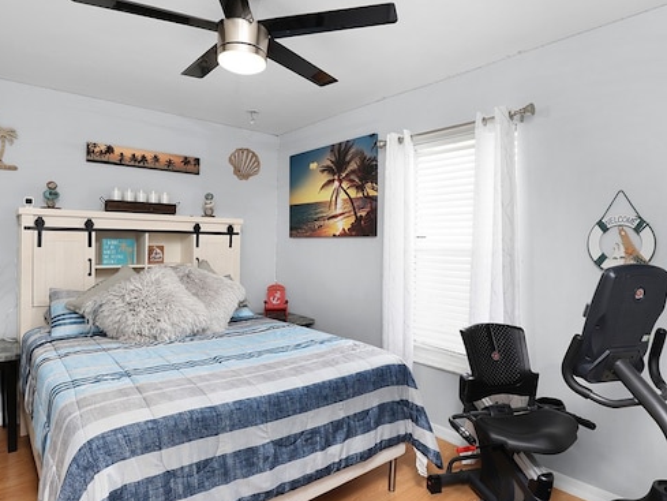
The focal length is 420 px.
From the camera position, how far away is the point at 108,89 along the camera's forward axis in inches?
130

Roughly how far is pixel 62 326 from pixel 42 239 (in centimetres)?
77

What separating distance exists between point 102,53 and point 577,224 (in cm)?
308

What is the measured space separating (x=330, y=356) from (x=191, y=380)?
75cm

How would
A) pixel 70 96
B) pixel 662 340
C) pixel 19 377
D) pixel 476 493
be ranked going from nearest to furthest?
1. pixel 662 340
2. pixel 476 493
3. pixel 19 377
4. pixel 70 96

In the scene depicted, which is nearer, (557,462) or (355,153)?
(557,462)

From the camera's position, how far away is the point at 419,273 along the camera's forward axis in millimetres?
3224

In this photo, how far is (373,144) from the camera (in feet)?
11.6

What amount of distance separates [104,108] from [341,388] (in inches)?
122

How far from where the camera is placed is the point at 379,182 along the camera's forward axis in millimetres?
3496

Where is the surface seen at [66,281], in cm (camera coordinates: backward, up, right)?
(-321, -23, -201)

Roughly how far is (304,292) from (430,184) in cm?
177

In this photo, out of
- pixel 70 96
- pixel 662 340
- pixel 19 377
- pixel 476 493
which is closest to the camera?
pixel 662 340

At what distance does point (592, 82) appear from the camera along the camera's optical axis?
2301 mm

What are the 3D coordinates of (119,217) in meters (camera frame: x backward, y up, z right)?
(-3.37, 0.26, -1.70)

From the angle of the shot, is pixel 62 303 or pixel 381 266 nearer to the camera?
pixel 62 303

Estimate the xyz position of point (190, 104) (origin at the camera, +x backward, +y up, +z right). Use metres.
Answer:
(-3.66, 1.27, -1.25)

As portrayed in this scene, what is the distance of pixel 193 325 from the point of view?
9.08 ft

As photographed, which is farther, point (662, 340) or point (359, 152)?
point (359, 152)

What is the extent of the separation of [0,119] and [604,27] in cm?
403

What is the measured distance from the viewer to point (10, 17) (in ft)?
7.40

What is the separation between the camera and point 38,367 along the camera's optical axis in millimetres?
2156

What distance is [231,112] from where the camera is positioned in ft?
12.7
